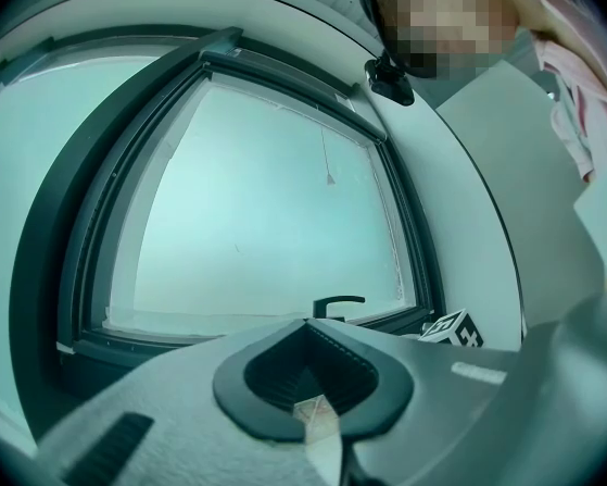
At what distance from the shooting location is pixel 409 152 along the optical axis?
613 mm

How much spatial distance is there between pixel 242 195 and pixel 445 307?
0.714 metres

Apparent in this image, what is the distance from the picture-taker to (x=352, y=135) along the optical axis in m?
0.644

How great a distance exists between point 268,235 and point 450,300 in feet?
2.063

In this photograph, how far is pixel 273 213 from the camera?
0.363 metres

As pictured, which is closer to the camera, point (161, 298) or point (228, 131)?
point (161, 298)

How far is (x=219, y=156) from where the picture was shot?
338mm

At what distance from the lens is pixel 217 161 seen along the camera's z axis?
1.086 feet

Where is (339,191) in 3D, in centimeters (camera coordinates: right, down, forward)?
(11.5, -16.3, 50.6)

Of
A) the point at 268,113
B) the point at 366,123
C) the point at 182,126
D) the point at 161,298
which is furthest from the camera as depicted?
the point at 366,123

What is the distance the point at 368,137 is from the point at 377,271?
1.934 ft

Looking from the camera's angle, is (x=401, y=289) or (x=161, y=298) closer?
(x=161, y=298)

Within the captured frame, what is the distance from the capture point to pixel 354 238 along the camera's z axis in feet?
1.555

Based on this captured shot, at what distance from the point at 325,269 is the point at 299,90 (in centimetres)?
60.1

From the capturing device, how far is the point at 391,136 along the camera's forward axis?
68.7 cm

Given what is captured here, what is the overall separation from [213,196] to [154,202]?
0.117 meters

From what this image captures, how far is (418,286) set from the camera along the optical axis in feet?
1.587

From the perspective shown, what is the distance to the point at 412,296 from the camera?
0.490m

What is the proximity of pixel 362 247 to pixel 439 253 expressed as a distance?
0.321 metres

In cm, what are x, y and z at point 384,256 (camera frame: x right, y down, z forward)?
(27.9, 4.5, 53.0)

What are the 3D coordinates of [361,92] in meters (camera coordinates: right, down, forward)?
(0.392, -1.011, 0.843)

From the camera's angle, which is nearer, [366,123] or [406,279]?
[406,279]

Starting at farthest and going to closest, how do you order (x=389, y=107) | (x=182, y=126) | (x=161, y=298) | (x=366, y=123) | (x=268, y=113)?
(x=389, y=107)
(x=366, y=123)
(x=268, y=113)
(x=182, y=126)
(x=161, y=298)
